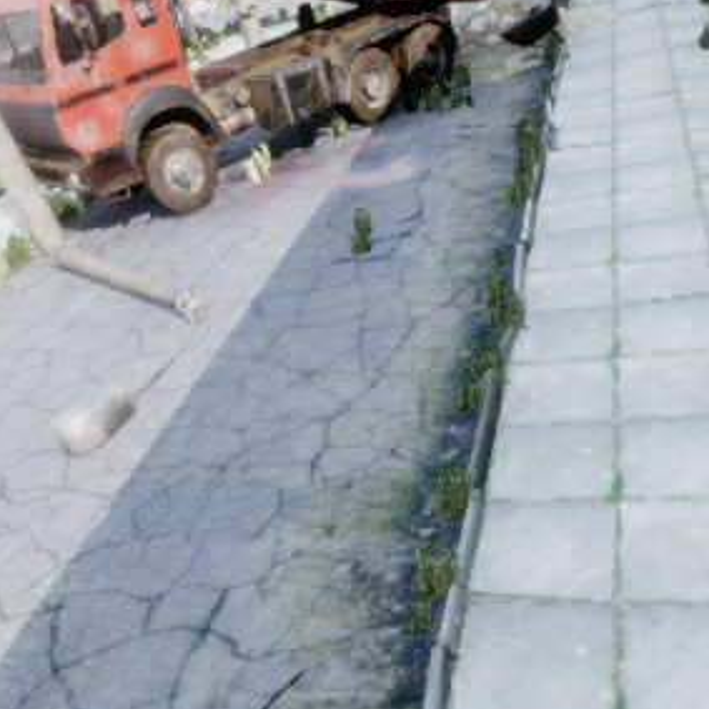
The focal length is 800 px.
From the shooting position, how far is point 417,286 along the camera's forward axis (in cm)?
969

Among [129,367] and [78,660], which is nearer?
[78,660]

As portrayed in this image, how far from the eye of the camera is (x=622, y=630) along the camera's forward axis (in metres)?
4.72

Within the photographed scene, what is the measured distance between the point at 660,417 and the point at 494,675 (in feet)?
9.29

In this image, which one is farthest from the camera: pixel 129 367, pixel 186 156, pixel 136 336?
pixel 186 156

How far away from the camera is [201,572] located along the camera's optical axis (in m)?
6.16

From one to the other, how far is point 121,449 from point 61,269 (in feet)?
20.4

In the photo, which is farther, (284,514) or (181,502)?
(181,502)

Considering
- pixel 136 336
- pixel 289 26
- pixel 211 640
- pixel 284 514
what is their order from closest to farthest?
1. pixel 211 640
2. pixel 284 514
3. pixel 136 336
4. pixel 289 26

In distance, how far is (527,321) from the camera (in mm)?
8331

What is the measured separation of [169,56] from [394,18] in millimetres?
5434

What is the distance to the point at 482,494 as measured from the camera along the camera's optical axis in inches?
237

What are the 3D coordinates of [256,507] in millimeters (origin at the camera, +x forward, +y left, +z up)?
(6717, 819, -1327)

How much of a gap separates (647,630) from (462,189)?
8515mm

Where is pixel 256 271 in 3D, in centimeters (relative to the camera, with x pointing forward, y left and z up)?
(1130, 131, 104)

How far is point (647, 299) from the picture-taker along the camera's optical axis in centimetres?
812

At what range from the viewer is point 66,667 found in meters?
5.61

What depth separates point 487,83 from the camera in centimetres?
1706

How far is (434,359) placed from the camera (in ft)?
26.7

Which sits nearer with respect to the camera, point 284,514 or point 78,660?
point 78,660

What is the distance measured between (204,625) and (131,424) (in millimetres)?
3299

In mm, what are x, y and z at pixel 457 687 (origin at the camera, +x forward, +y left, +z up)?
(4650, -632, -2054)

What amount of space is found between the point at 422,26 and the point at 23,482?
40.2 feet
